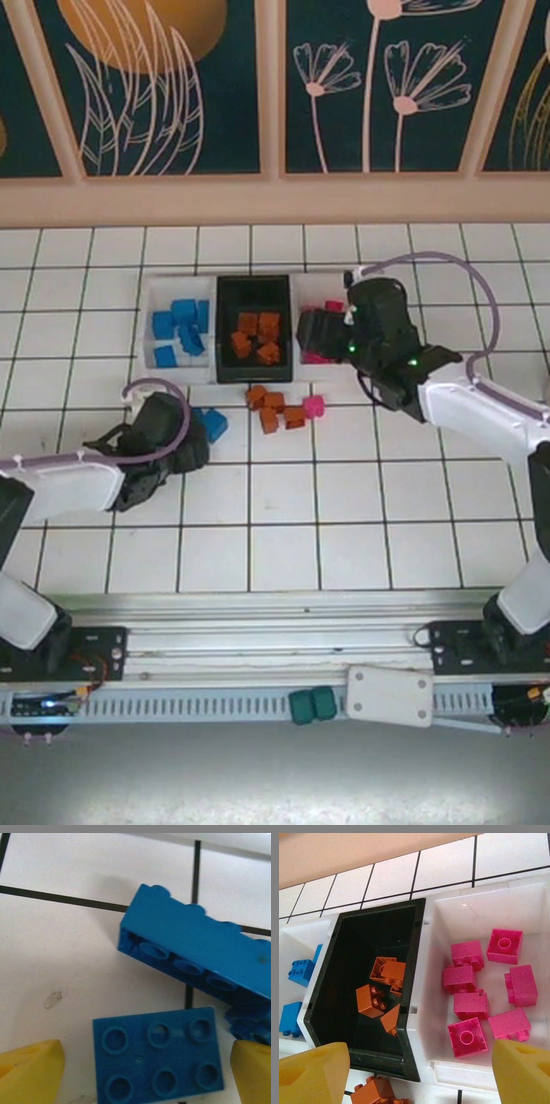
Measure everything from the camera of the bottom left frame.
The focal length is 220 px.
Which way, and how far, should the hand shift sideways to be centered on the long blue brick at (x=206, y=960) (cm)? right: 2.1cm
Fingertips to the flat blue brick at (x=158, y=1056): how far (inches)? 0.5in
